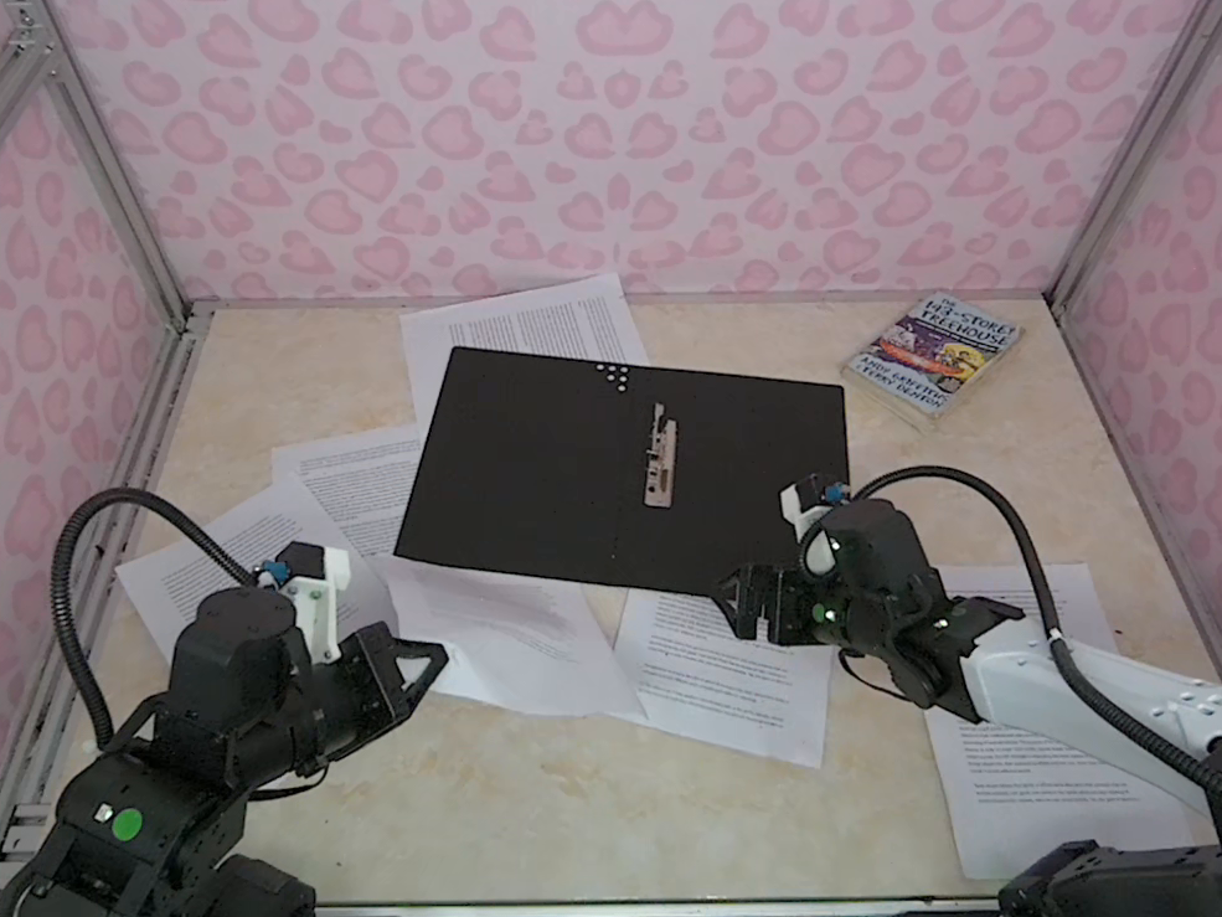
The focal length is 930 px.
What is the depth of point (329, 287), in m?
1.25
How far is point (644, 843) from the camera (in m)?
0.82
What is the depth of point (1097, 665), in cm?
55.4
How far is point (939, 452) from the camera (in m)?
1.08
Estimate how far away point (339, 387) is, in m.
1.15
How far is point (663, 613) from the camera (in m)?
0.95
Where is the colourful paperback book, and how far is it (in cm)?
(934, 353), 114.7 cm
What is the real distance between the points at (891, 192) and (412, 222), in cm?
59.8
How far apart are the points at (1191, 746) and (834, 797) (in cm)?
41.9
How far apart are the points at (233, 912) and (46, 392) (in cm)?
59.9
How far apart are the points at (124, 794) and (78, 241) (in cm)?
75.1
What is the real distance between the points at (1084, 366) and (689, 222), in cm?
56.2
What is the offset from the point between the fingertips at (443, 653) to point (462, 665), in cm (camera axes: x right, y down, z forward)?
1.4, 1.0, 0.2
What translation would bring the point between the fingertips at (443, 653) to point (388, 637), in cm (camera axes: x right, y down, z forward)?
-2.7, -3.3, -7.7
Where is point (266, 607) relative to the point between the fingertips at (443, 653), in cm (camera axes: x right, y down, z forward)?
-8.4, -7.5, -16.1
